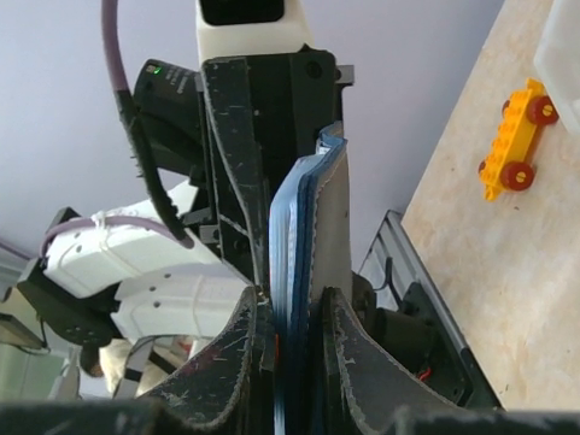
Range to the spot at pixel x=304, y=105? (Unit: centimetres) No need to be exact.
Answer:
The camera is 24 centimetres from the spot at pixel x=304, y=105.
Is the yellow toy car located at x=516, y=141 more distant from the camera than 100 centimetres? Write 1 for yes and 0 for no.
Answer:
0
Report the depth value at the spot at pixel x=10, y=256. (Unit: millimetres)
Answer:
Around 836 millimetres.
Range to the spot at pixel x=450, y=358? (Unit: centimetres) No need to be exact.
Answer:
Depth: 50 centimetres.
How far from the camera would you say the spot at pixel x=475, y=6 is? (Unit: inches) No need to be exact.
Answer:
It's about 28 inches away.
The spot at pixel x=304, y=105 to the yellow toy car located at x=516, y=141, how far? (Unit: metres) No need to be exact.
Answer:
My estimate is 0.31 metres.
